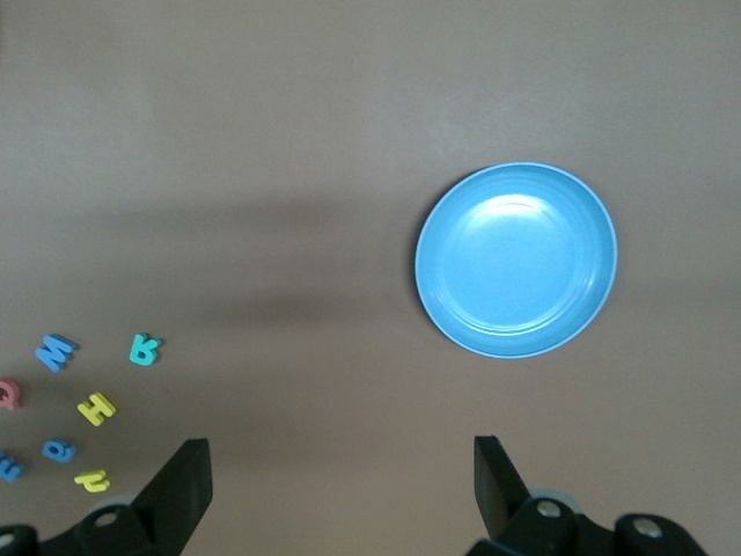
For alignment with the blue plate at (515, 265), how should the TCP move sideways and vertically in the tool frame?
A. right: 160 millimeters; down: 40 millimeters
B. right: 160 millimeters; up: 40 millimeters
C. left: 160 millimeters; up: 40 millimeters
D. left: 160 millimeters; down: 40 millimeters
B. right: 160 millimeters; up: 40 millimeters
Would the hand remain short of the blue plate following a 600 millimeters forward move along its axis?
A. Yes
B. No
B. No
